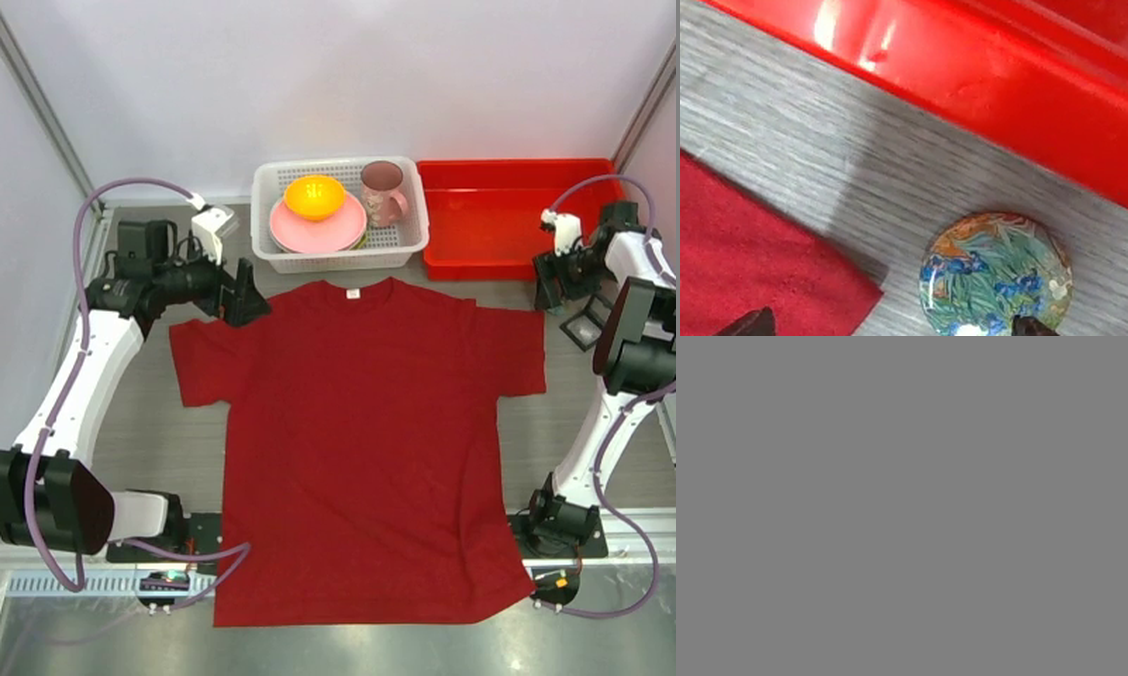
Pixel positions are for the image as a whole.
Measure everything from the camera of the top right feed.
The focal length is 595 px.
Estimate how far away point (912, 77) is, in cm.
8.0
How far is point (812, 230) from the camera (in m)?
0.174
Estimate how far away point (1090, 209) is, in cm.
16.2
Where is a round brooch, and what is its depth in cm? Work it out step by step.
Pixel: (998, 283)
Opposite edges: (929, 323), (1057, 242)
Size in the image = sqrt((1057 - 929)**2 + (323 - 242)**2) = 151 px
Actual size ~ 4.3 cm
Distance from the camera = focal length * actual size / size in the image = 595 * 4.3 / 151 = 16.9 cm
